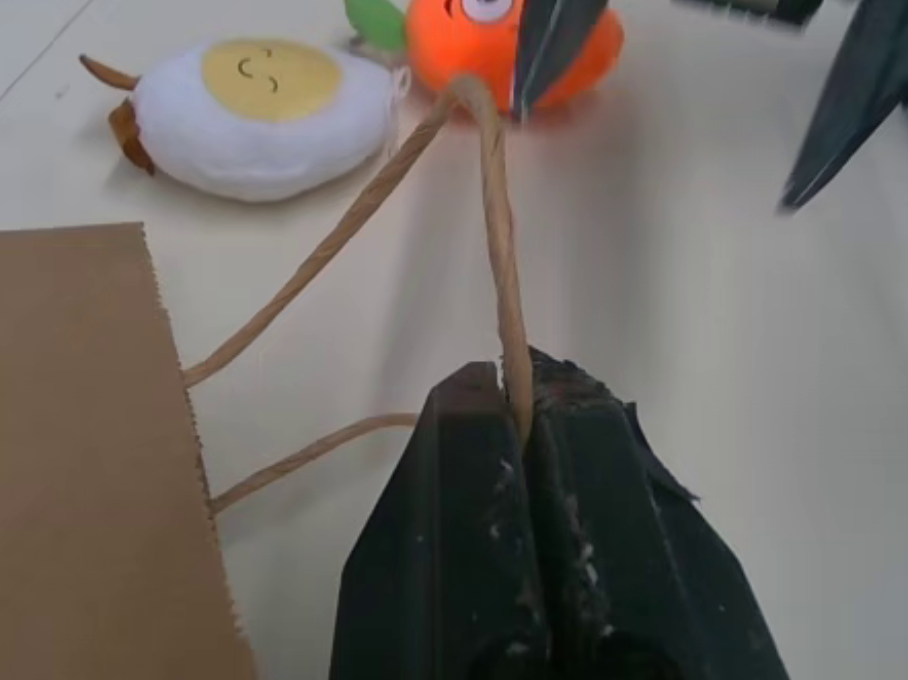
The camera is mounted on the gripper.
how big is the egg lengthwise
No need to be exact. ~4 inches
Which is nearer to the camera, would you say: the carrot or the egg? The egg
